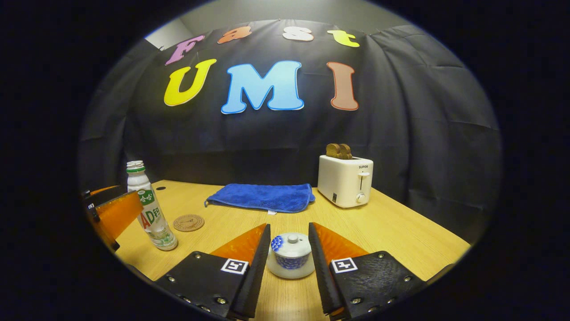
Estimate the camera's range to the wooden table at (x=392, y=227). Use centimetres. A rough figure will do. Return JSON.
Answer: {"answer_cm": 25}
Could you estimate how far the toaster at (x=345, y=180) is from the camera, in centimetres? A rough figure will do. Return JSON.
Answer: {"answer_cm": 39}
The blue towel at (x=262, y=197) is it farther from camera than the spot at pixel (x=192, y=191)? Return JSON.
Answer: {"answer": false}
Calculate the distance from the wooden table at (x=392, y=227) to the toaster at (x=345, y=180). Use centimetres. A rough figure will do. Return JSON.
Answer: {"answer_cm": 21}
